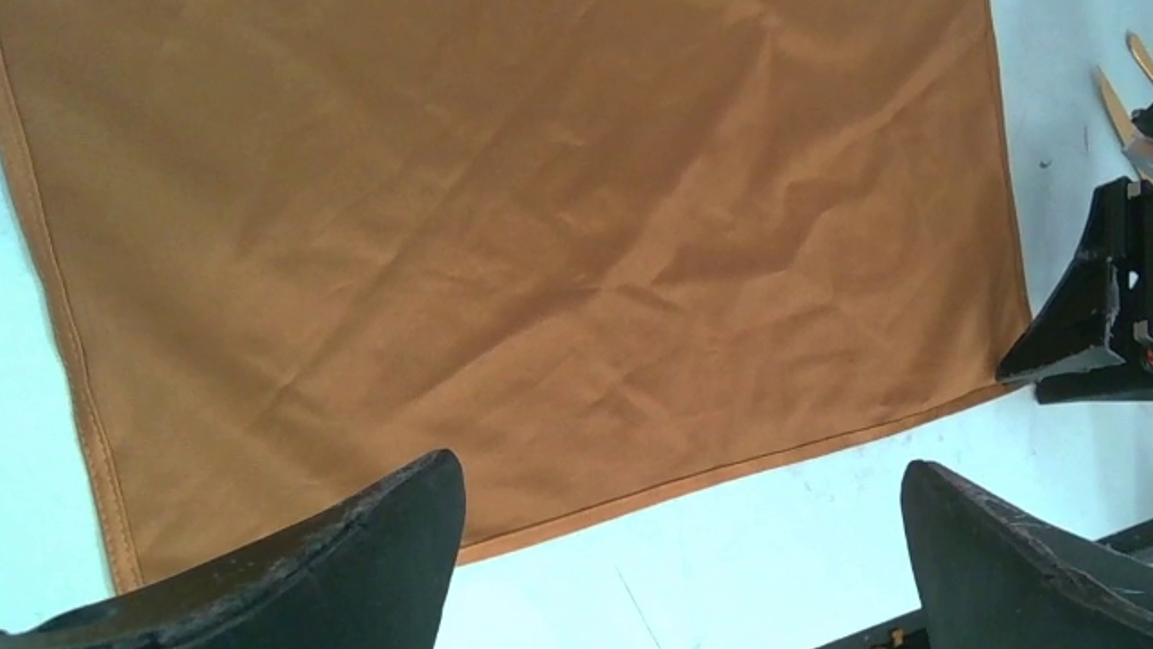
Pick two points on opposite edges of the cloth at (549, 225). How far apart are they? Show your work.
Physical size ≈ 47.8 cm
Opposite edges: (39, 270), (1008, 185)
Size in pixels = √((1008 - 39)² + (270 - 185)²) = 973 px
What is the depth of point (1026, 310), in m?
0.48
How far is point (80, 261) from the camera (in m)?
0.27
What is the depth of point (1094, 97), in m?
0.52
